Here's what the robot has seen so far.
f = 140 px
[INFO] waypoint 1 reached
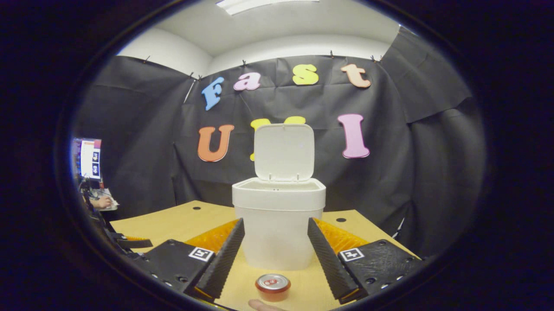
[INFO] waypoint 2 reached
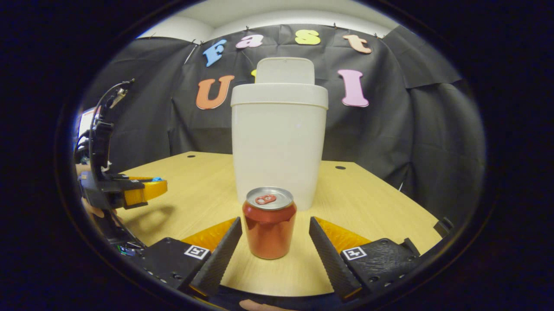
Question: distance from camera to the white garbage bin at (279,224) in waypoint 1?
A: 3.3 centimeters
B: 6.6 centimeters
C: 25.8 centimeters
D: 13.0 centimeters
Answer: C

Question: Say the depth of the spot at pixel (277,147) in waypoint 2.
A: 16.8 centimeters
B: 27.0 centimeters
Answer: B

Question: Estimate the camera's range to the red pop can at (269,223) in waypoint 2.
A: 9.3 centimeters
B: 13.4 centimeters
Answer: B

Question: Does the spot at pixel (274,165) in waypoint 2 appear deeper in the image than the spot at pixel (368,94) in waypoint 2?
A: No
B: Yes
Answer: A

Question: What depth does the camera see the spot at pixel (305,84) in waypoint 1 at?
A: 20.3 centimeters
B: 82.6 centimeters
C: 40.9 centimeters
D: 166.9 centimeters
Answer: B

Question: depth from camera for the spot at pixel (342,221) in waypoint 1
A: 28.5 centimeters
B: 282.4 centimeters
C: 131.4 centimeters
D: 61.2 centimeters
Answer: D

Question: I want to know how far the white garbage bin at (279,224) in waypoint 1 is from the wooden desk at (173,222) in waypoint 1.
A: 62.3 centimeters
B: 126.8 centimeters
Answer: A

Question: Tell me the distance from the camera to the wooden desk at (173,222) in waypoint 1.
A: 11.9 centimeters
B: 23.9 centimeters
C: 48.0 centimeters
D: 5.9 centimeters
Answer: C

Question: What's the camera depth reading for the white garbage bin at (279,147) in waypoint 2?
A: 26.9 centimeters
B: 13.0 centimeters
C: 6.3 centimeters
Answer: A

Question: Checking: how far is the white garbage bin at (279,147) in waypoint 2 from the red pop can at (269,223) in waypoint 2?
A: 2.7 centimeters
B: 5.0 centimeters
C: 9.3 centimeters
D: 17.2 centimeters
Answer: D

